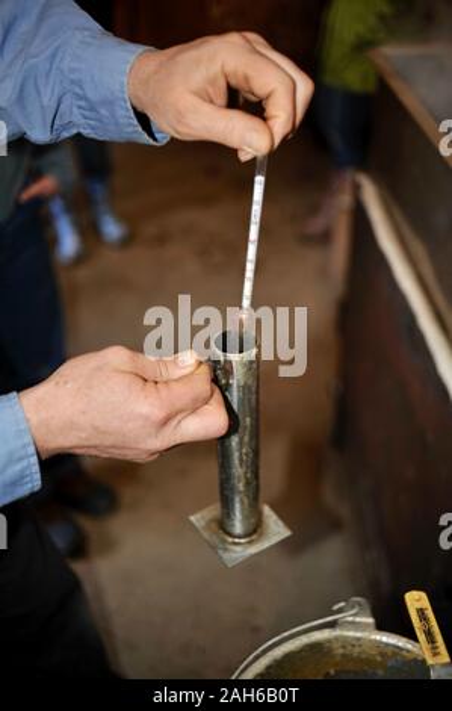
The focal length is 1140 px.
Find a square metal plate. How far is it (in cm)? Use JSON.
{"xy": [232, 546], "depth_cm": 119.5}
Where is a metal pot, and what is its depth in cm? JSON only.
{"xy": [337, 651], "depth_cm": 112.5}
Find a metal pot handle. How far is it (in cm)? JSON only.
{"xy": [337, 619], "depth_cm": 113.4}
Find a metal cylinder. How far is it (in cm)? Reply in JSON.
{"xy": [239, 433], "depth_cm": 113.7}
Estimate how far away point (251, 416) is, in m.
1.13
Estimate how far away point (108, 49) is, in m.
1.24
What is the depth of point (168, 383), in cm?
105.8
